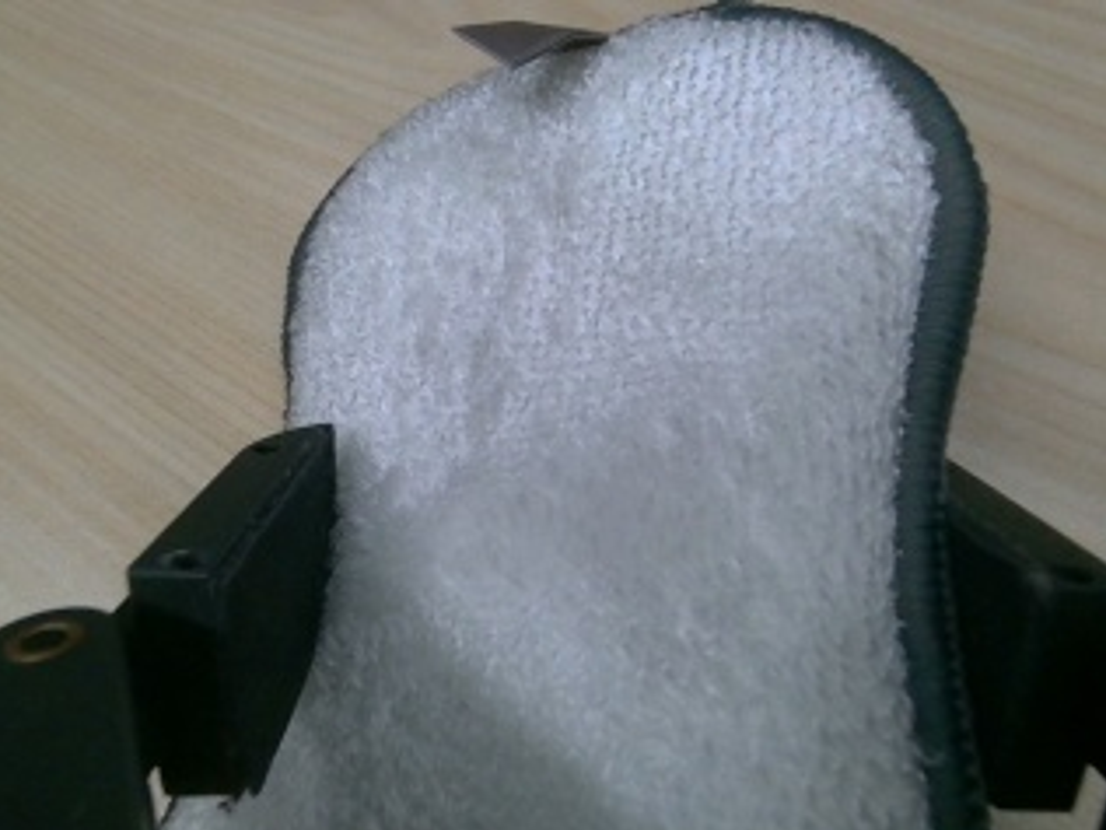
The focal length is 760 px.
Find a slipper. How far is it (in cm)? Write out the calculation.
Location: (638, 271)
Opposite edges: (292, 422), (946, 422)
Size in the image = 946 - 292 = 654 px
Physical size: about 7.6 cm
Depth = focal length * physical size / size in the image = 760 * 7.6 / 654 = 8.8 cm
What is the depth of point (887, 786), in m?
0.068
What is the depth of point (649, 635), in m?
0.078
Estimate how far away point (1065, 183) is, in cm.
12.6
